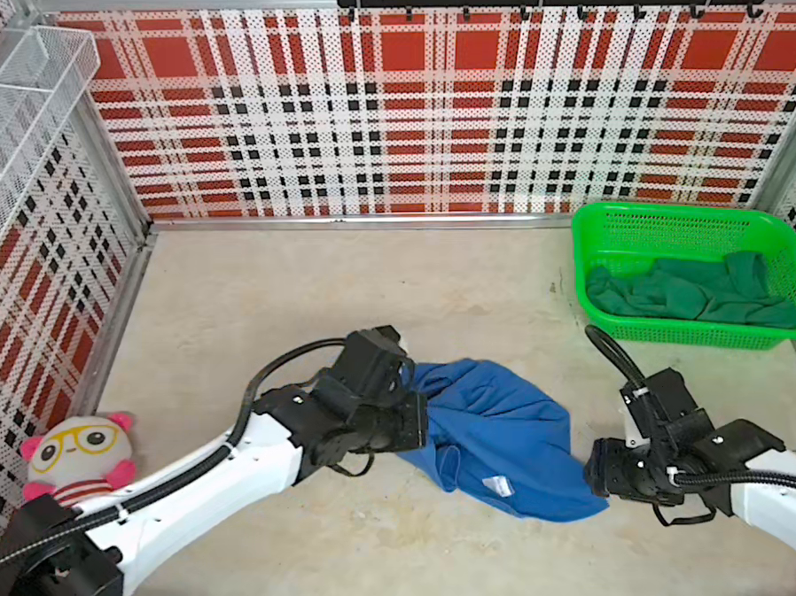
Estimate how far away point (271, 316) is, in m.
1.101
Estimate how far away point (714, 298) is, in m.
1.017
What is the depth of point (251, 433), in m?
0.561
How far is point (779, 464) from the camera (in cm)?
57.1
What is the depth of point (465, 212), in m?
1.276
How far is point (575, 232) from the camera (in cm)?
111.2
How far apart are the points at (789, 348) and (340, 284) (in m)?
0.752
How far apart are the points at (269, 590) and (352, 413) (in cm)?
34.5
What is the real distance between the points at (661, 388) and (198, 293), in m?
0.797
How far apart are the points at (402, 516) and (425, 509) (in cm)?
3.4
